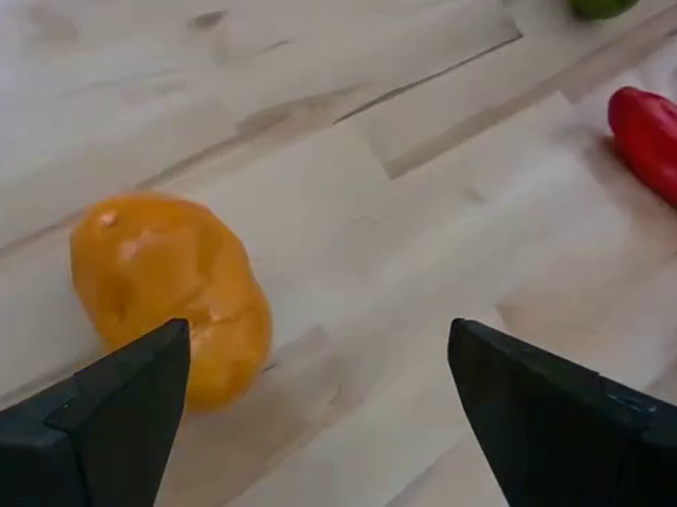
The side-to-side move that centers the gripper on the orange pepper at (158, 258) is 53 mm left.
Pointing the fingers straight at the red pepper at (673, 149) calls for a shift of 236 mm right and 22 mm up.
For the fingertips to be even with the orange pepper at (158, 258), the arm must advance 54 mm.
